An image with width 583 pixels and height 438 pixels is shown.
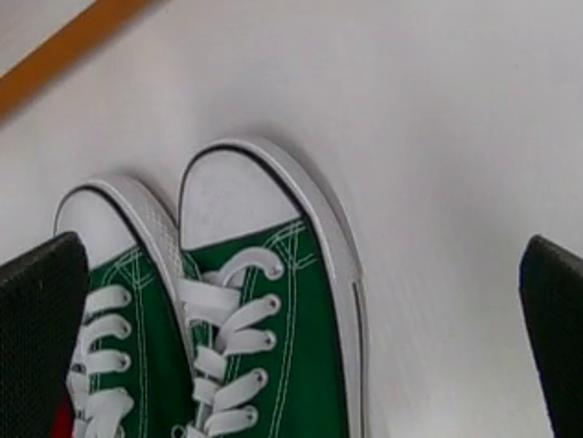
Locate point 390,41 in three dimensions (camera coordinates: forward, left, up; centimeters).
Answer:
(36.4, -5.1, 9.1)

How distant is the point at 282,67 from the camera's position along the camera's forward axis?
0.40 metres

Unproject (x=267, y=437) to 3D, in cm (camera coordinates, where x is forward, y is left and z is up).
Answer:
(33.9, 1.1, -10.0)

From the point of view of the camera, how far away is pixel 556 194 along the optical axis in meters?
0.33

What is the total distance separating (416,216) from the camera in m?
0.36

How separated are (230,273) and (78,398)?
0.358ft

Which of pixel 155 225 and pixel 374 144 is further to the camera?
pixel 155 225

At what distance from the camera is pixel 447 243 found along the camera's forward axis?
0.35m

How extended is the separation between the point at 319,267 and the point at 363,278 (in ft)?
0.10

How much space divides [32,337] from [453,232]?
10.07 inches

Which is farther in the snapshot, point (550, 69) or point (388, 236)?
point (388, 236)

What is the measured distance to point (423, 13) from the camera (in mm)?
356

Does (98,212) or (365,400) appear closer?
(365,400)

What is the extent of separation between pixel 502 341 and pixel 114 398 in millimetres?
189

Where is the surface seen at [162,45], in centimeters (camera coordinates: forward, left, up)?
(43.8, 7.9, 10.7)

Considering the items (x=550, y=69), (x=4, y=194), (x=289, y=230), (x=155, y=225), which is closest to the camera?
(x=550, y=69)

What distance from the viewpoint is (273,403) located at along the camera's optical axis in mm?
343

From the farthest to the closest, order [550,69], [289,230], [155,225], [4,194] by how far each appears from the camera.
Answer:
[4,194], [155,225], [289,230], [550,69]

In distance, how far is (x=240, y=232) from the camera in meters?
0.36

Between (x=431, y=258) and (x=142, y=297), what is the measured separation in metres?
0.16

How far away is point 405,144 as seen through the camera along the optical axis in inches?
14.21

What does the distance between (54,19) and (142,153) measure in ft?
0.40

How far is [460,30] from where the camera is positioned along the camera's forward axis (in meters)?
0.35
